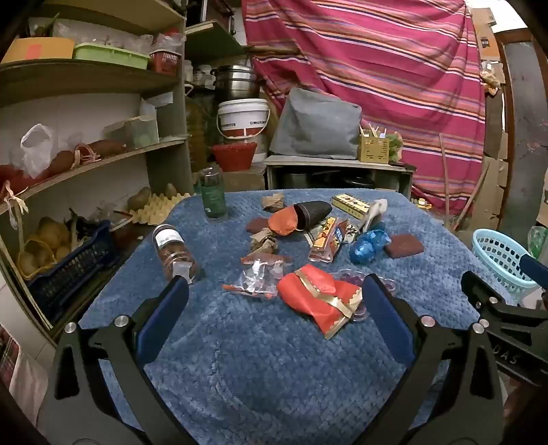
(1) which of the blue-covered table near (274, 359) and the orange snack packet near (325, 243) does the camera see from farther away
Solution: The orange snack packet
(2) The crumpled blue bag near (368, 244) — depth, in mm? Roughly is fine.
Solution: Around 310 millimetres
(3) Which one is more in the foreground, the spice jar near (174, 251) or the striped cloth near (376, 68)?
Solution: The spice jar
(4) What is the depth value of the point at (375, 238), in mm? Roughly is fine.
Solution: Around 315 millimetres
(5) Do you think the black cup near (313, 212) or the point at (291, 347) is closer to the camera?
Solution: The point at (291, 347)
